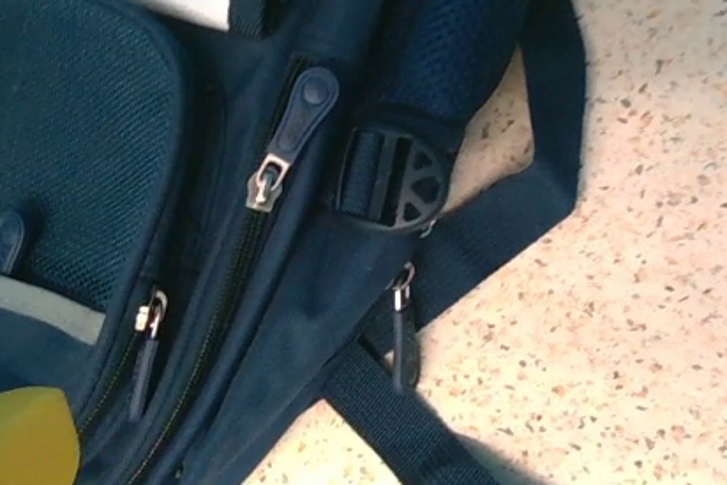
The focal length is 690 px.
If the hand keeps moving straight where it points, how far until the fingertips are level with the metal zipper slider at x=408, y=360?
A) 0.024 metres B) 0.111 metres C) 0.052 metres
B
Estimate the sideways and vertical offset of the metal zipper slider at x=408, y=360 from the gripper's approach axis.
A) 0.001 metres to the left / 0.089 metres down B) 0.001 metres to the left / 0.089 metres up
A
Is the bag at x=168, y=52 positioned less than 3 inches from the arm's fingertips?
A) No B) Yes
A
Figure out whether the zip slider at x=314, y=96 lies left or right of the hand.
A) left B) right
A
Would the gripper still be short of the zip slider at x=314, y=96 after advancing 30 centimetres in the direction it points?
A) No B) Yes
A
